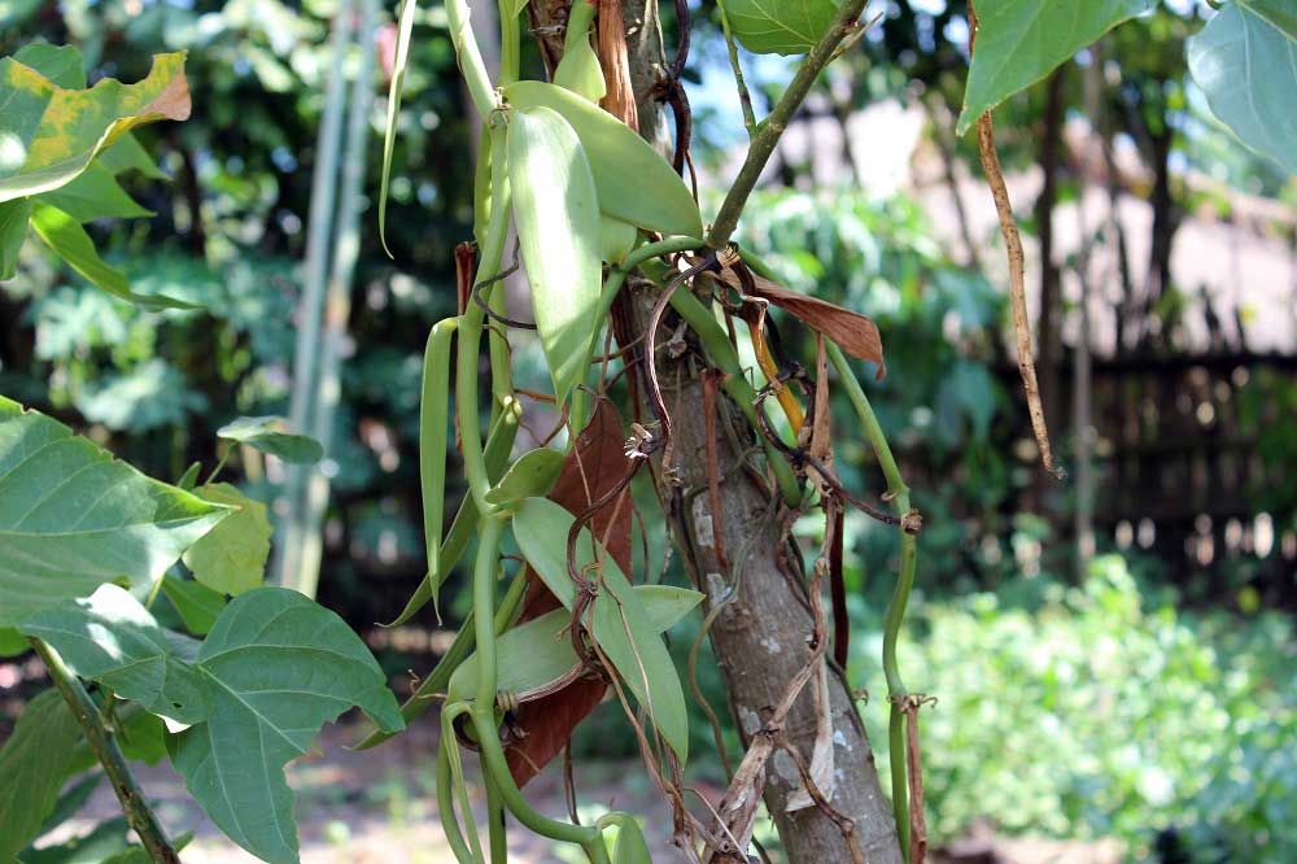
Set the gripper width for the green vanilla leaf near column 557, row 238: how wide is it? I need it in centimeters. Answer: 3.7 cm
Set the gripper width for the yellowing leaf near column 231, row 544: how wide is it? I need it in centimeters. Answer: 4.7 cm
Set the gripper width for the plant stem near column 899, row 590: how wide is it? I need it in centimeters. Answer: 0.9 cm
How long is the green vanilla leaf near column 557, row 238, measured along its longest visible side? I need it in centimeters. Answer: 13.8 cm
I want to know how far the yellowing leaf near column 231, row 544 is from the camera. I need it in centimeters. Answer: 105.9 cm
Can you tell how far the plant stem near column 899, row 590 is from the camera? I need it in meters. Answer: 0.963 m
